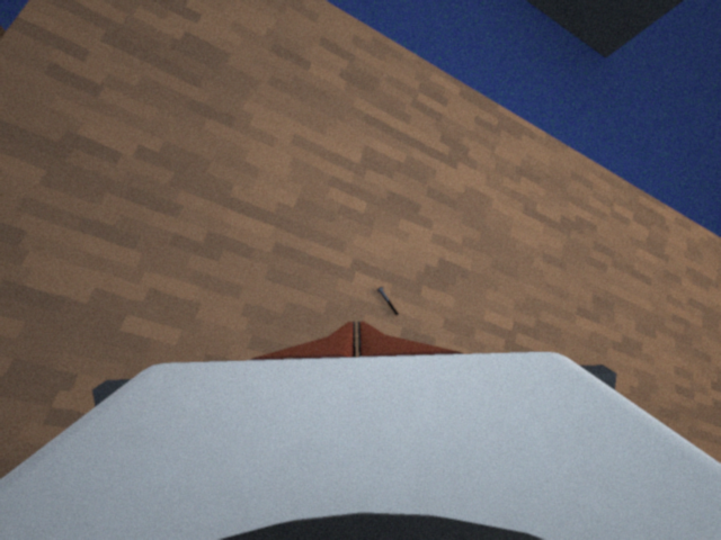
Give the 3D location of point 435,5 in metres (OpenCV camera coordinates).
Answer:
(0.270, -0.957, 1.194)

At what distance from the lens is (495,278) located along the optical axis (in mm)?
281

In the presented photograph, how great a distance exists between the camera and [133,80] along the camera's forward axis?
8.30 inches

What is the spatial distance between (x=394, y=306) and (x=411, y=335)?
2.5cm

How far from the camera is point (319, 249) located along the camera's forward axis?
9.20 inches

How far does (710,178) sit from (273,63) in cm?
226.8

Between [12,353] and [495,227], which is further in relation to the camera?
[495,227]

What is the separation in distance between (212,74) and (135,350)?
0.187 metres

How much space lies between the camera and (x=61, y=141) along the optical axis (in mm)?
192

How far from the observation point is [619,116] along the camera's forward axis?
4.773ft

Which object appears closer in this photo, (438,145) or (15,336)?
(15,336)

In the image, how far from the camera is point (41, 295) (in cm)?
17.8

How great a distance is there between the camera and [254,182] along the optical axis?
0.226m

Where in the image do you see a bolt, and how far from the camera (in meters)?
[388, 300], 0.241 meters

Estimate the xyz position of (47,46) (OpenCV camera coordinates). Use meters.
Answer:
(-0.187, -0.134, 0.198)

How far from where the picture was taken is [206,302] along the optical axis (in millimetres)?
204

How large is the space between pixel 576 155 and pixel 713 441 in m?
0.327
